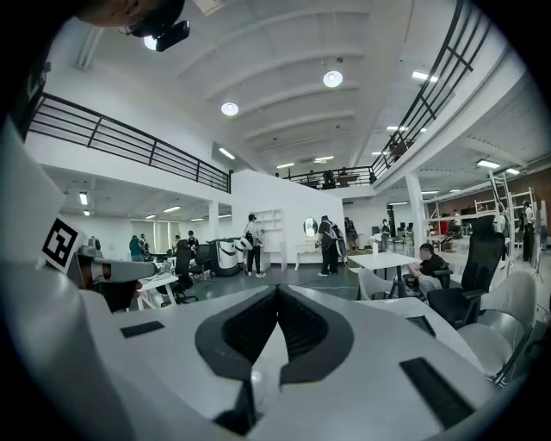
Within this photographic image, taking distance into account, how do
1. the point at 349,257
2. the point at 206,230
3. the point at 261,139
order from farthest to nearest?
the point at 206,230, the point at 261,139, the point at 349,257

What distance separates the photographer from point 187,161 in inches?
130.90

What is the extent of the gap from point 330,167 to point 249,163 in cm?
593.7

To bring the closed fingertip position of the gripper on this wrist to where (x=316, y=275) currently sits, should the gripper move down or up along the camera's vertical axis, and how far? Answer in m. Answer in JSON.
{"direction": "down", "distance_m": 1.345}

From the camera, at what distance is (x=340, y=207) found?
3.806 metres

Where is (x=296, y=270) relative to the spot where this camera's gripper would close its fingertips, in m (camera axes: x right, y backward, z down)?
(0.558, -3.585, 1.399)

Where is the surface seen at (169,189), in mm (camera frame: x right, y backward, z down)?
(-2772, -2697, -837)

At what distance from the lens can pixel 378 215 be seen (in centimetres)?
546.6

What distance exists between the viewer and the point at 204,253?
10.441ft

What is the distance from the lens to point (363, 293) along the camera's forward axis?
0.848m

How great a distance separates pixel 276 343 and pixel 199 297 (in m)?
2.517

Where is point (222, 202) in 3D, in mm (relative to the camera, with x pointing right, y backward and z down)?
(-2030, -4524, -697)

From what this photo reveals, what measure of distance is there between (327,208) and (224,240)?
10.711ft

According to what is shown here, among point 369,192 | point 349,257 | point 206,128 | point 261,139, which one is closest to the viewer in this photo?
point 349,257

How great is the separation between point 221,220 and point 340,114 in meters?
8.137

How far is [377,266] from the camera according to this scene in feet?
3.743

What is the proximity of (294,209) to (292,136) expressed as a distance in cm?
467.7

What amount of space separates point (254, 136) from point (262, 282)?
680.5cm

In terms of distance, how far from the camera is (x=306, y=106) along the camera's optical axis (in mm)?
4448

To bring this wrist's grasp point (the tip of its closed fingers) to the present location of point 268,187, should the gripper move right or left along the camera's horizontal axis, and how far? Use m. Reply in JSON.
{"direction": "left", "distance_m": 0.337}

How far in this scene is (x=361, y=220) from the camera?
18.746 feet

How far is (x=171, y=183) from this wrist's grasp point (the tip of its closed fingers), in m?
3.970

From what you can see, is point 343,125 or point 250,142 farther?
point 250,142

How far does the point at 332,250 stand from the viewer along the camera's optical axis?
10.053ft

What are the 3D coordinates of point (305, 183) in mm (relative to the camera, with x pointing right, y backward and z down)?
(1291, -5948, -1841)

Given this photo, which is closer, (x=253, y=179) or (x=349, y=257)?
(x=349, y=257)

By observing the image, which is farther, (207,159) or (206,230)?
(206,230)
